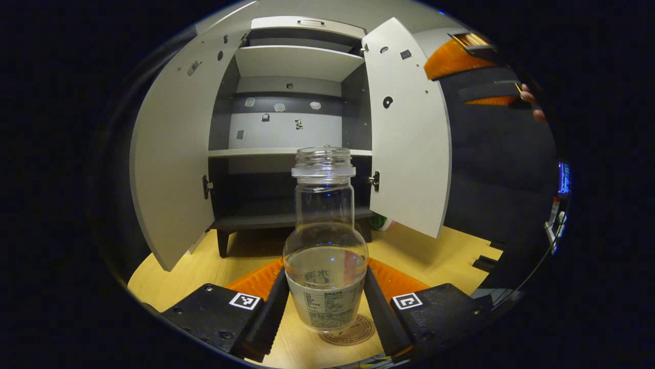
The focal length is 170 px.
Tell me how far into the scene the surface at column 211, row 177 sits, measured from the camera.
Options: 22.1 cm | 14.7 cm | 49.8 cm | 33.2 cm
33.2 cm

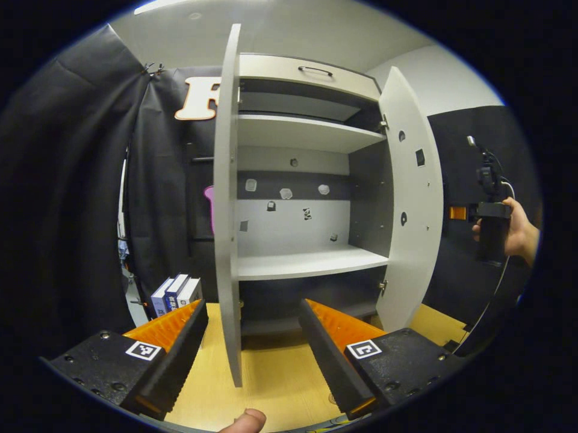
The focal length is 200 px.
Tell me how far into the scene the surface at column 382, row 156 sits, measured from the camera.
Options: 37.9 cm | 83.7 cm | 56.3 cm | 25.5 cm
56.3 cm

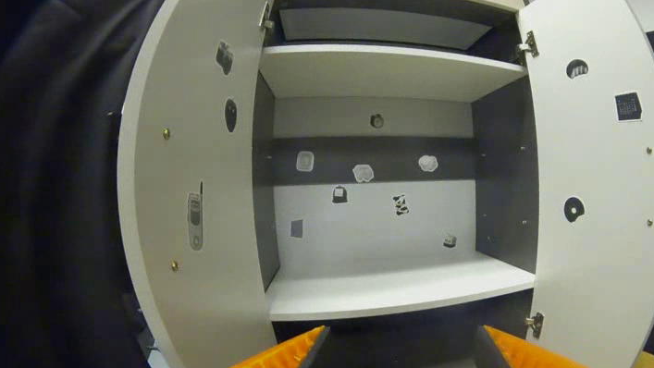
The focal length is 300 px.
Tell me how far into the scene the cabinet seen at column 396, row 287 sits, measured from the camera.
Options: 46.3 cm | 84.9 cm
46.3 cm

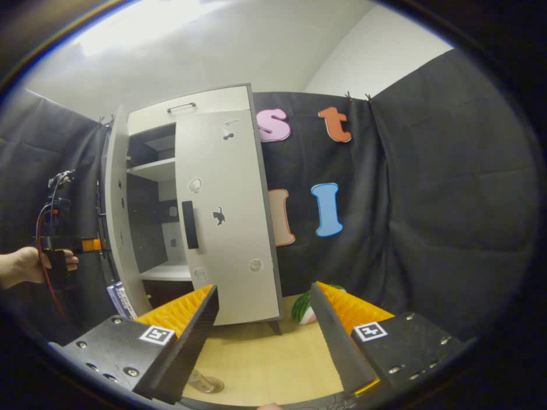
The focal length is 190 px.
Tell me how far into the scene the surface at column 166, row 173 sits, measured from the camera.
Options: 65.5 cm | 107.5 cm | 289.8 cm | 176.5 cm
65.5 cm

